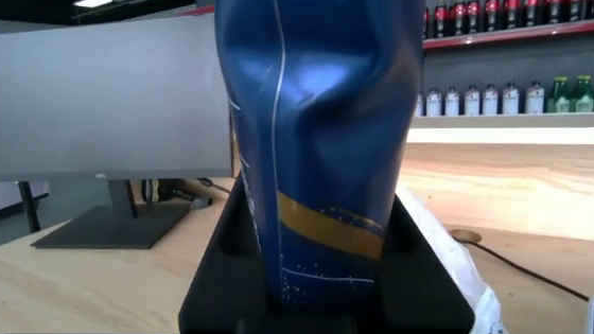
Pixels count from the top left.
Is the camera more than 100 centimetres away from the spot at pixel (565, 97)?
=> yes
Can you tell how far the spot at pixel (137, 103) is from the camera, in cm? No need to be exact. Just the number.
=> 60
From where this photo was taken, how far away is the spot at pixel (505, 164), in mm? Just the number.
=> 520
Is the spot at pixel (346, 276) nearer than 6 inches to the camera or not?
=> yes
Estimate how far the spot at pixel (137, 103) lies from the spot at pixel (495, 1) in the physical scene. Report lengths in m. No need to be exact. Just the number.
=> 1.67
